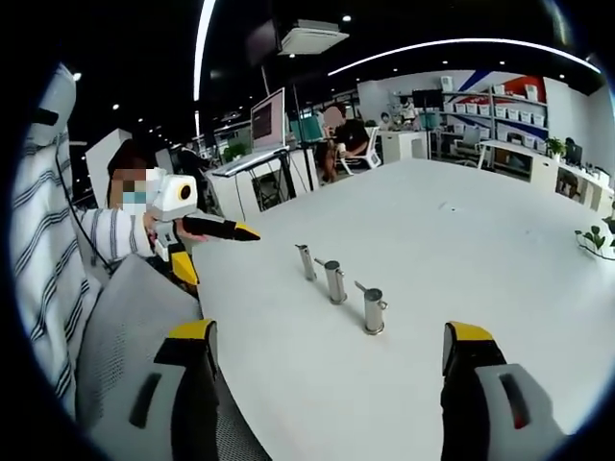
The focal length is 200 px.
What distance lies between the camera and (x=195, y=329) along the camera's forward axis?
0.08m

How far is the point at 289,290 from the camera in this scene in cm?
31.6

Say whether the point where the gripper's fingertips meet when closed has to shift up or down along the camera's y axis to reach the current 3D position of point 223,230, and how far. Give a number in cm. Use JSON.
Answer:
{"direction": "up", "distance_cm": 7.0}

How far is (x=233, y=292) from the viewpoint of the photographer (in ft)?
1.09

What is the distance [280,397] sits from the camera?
6.49 inches

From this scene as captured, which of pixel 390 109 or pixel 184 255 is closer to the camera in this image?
pixel 184 255

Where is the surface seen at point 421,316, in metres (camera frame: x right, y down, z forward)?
(0.130, 0.105, 0.225)

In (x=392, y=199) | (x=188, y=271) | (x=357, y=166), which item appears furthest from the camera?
(x=357, y=166)

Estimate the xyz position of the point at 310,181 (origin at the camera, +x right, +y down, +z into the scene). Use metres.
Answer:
(-0.105, -0.571, 2.137)

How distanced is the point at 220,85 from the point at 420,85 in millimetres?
5025

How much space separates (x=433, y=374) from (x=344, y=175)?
2.37 meters

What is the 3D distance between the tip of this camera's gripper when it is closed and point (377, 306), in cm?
9.5

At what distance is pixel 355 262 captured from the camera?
13.72 inches

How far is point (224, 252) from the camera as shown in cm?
46.6

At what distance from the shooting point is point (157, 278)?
0.27 metres

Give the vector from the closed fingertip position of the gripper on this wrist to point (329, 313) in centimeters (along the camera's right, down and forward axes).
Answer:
(0.7, 4.5, 13.8)

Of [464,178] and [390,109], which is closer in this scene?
[464,178]

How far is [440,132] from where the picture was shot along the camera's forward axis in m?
3.94

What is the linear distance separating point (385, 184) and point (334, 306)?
0.54 m

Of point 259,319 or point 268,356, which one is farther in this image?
point 259,319

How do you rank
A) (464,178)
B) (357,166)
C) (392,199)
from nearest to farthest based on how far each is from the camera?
(392,199) < (464,178) < (357,166)

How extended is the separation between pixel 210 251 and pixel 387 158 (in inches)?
140.74

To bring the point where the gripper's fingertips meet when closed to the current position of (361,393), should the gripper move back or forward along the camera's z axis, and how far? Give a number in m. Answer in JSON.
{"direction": "forward", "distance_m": 0.032}

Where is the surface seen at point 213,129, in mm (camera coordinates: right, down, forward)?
(-2676, -2655, 4083)

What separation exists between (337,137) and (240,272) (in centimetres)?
219.3

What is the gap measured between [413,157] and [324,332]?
405.9cm

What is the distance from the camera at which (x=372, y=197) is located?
600 millimetres
